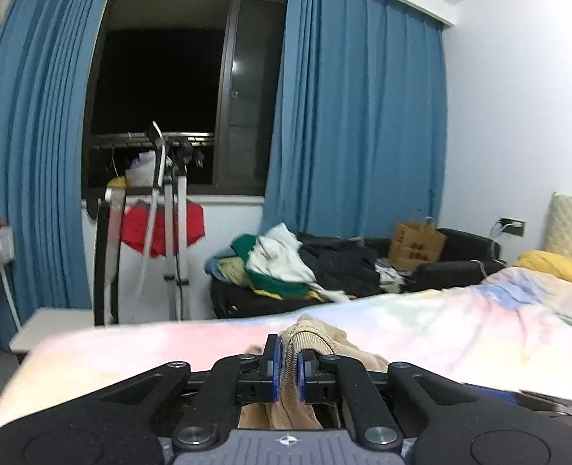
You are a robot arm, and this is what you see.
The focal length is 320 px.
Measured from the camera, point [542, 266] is 4 feet away.
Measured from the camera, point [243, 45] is 6 feet away.
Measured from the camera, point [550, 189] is 4 feet away.
